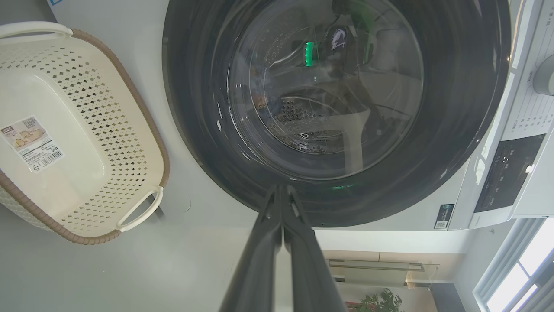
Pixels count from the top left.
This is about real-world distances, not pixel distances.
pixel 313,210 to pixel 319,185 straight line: 5.0 centimetres
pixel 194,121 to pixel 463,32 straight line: 39.3 centimetres
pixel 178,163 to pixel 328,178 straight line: 31.0 centimetres
